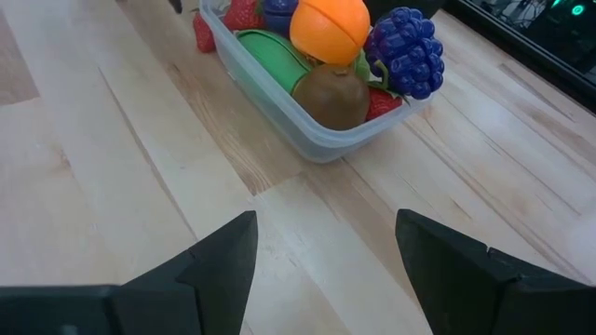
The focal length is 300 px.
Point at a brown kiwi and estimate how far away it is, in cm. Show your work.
Position in the image: (330, 93)
Edges: (311, 72), (361, 122)
Span in the image = √((361 − 311)² + (122 − 72)²) = 71 px
Physical span ≈ 4.6 cm
Depth = focal length × physical span ÷ span in the image = 300 × 4.6 ÷ 71 = 19.4 cm
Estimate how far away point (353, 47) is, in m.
0.195
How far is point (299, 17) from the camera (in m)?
0.195
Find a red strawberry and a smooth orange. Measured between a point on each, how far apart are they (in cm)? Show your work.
Red strawberry: at (243, 19), depth ≈ 23.8 cm
Smooth orange: at (330, 24), depth ≈ 18.6 cm
Gap across the image ≈ 7.0 cm
Depth gap = 23.8 − 18.6 = 5.2 cm
Distance = √(gap across the image² + depth gap²) = √(7.0² + 5.2²) = 8.7 cm
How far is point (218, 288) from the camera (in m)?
0.068
